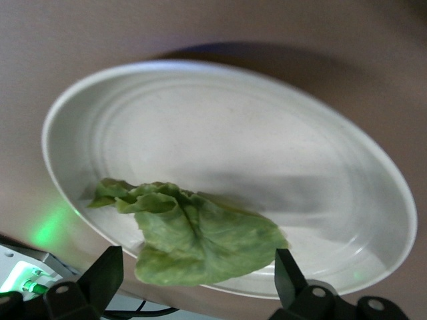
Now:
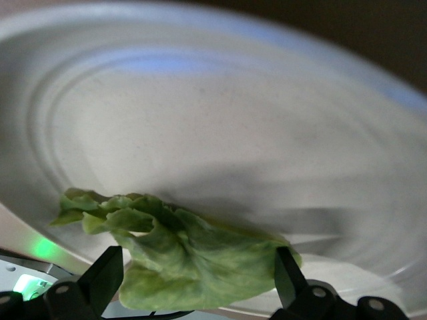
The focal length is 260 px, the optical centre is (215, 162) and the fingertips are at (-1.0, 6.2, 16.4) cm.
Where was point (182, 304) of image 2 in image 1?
[188, 279]
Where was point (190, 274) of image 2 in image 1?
[196, 254]
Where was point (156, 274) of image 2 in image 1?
[166, 254]
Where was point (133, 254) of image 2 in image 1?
[147, 236]
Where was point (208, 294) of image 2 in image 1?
[210, 271]
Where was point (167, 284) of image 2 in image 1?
[176, 262]
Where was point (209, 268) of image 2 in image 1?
[213, 249]
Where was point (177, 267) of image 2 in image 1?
[187, 246]
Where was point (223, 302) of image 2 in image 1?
[222, 278]
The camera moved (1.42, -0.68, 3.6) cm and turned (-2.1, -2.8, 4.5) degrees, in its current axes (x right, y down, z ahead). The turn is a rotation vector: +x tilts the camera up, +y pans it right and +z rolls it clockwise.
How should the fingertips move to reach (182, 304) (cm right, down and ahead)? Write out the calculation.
Match in image 1: (188, 279)
Lens distortion: small
Without the rotation = (188, 279) rotated by (2.1, 2.8, -4.5) degrees = (210, 269)
Shift in y = 269 − 304 = -35 px
Pixels from centre = 269 − 162 = 107 px
Depth = (focal length × move down − pixels from centre × move ahead) ÷ shift = (260 × (-0.68) − 107 × 3.6) ÷ (-35) = (-176.8 − 385.2) ÷ (-35) = -562 ÷ (-35) = 16.1 cm
Right of the camera = (x − centre x) × depth ÷ focal length = (182 − 215) × 16.1 ÷ 260 = -2.0 cm
Down from the camera = (y − centre y) × depth ÷ focal length = (304 − 162) × 16.1 ÷ 260 = 8.8 cm
From the fingertips = (right, down, depth) − fingertips = (-2.0, 8.8, 16.1) − (-1.0, 6.2, 16.4) = (-1.0, 2.6, -0.3) cm
Between the fingers? no
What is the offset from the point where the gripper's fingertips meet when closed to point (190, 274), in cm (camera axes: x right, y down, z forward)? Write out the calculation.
Match in image 1: (196, 254)
Lens distortion: small
Without the rotation = (196, 254) rotated by (2.1, 2.8, -4.5) degrees = (216, 244)
Shift in y = 244 − 274 = -30 px
Pixels from centre = 244 − 162 = 82 px
Depth = (focal length × move down − pixels from centre × move ahead) ÷ shift = (260 × (-0.68) − 82 × 3.6) ÷ (-30) = (-176.8 − 295.2) ÷ (-30) = -472 ÷ (-30) = 15.7 cm
Right of the camera = (x − centre x) × depth ÷ focal length = (190 − 215) × 15.7 ÷ 260 = -1.5 cm
Down from the camera = (y − centre y) × depth ÷ focal length = (274 − 162) × 15.7 ÷ 260 = 6.8 cm
From the fingertips = (right, down, depth) − fingertips = (-1.5, 6.8, 15.7) − (-1.0, 6.2, 16.4) = (-0.5, 0.6, -0.7) cm
Between the fingers? yes
